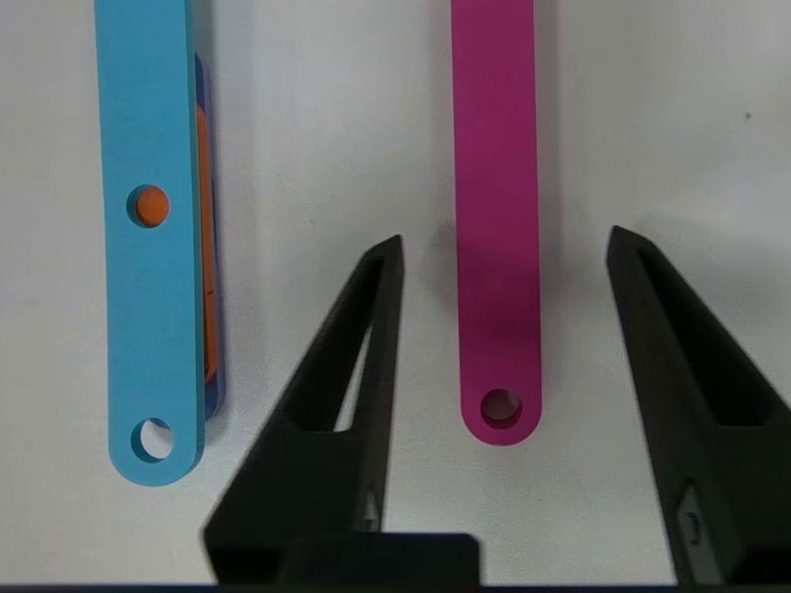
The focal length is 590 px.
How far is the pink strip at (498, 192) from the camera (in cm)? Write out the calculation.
Physical size ≈ 1.7 cm
Edge pixels: (456, 193), (537, 192)
Size in pixels = √((537 - 456)² + (193 - 192)²) = 81 px
Distance from the camera = focal length · physical size / size in pixels = 590 · 1.7 / 81 = 12.4 cm
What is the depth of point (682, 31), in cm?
13.0
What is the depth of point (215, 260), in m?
0.137
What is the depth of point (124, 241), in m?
0.126
